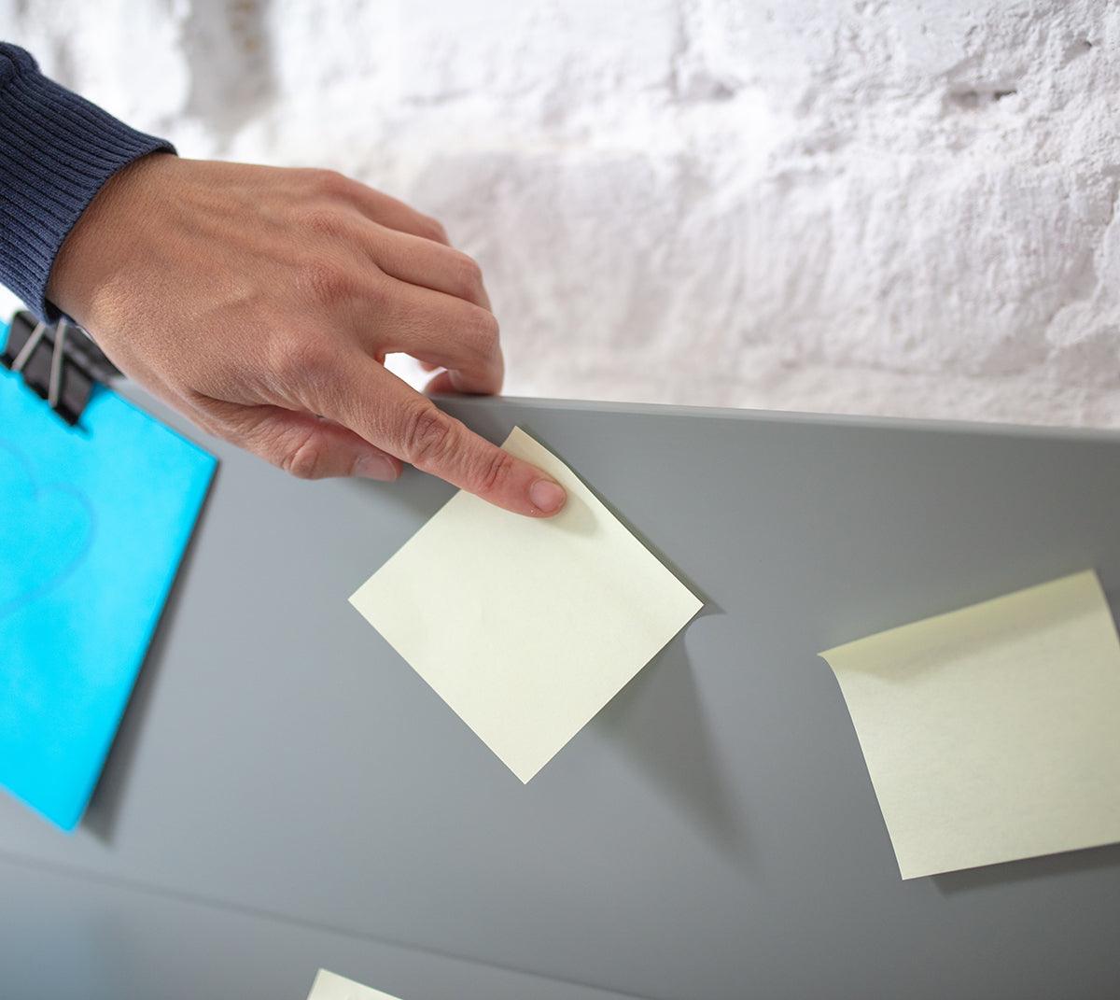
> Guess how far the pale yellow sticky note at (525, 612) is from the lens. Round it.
39 cm
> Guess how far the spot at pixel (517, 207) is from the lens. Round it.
50 cm
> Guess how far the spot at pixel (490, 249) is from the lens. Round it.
51 cm
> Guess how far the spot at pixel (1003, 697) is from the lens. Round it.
36 cm
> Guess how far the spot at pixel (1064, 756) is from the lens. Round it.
35 cm
